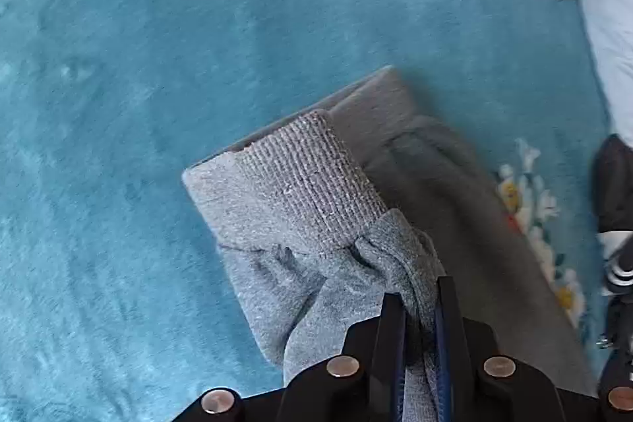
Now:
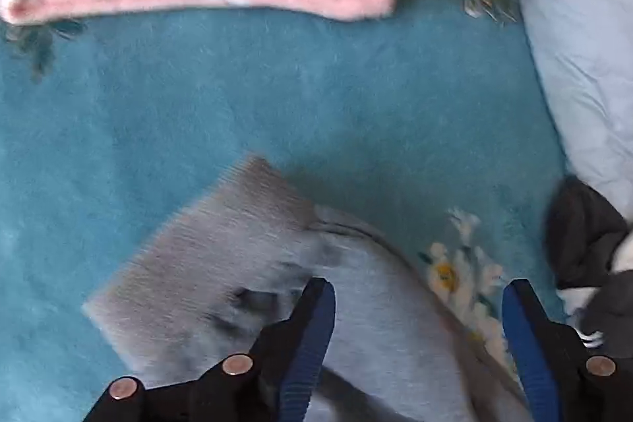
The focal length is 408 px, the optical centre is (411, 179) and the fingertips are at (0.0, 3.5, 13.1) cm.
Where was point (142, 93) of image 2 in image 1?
out of view
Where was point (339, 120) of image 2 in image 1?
[438, 47]
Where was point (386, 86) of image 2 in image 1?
[473, 28]
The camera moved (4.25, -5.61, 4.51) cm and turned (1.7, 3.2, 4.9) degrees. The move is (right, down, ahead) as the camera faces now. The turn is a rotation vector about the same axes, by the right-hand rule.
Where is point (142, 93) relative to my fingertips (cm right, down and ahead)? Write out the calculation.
In image 1: out of view, so can't triangulate
Depth ≈ 18.4 cm
Right of the camera ≈ -14.8 cm
Down from the camera ≈ -4.7 cm
Offset = (right, down, depth) - fingertips = (-14.8, -4.7, 18.4) - (0.0, 3.5, 13.1) = (-14.8, -8.2, 5.3) cm
Would closing now pinch that exact spot? no
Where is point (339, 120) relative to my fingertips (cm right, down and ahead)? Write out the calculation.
In image 1: (438, 47)
Lens distortion: small
Without the rotation = (438, 47) rotated by (-1.7, -3.2, -4.9) degrees = (404, 60)
Shift in x = 404 - 339 = 65 px
Pixels from centre = 404 - 411 = -7 px
Depth = (focal length · move right - pixels from centre · move ahead) / shift = (408 · 4.25 - (-7) · 4.51) / 65 = (1734 - (-31.57)) / 65 = 1765.57 / 65 = 27.2 cm
Right of the camera = (x - centre x) · depth / focal length = (339 - 411) · 27.2 / 408 = -4.8 cm
Down from the camera = (y - centre y) · depth / focal length = (120 - 179) · 27.2 / 408 = -3.9 cm
Offset = (right, down, depth) - fingertips = (-4.8, -3.9, 27.2) - (0.0, 3.5, 13.1) = (-4.8, -7.4, 14.1) cm
Would closing now pinch that exact spot? no
